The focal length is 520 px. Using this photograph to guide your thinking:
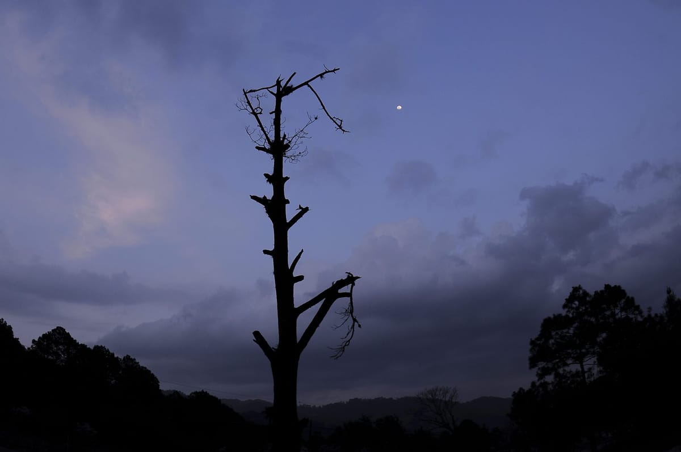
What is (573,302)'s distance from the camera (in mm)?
42500

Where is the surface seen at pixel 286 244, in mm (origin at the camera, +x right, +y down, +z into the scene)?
(-669, 227, 6535)

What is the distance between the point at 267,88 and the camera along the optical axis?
7316 millimetres

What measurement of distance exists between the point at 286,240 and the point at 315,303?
913 mm

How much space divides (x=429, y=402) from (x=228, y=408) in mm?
27525

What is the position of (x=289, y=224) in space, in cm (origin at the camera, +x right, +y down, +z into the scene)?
(-64, -2, 661)

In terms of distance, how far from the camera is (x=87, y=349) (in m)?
62.2

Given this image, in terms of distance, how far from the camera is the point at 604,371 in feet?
122

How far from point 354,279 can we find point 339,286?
210mm

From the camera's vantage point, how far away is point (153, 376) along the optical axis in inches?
2584

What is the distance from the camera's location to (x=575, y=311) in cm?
4200

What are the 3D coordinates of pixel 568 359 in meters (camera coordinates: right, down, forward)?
(17.73, 10.38, 40.75)

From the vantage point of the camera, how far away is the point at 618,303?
133ft

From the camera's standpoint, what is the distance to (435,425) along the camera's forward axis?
70750 mm

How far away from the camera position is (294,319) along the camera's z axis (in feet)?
19.9

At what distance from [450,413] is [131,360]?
4212cm
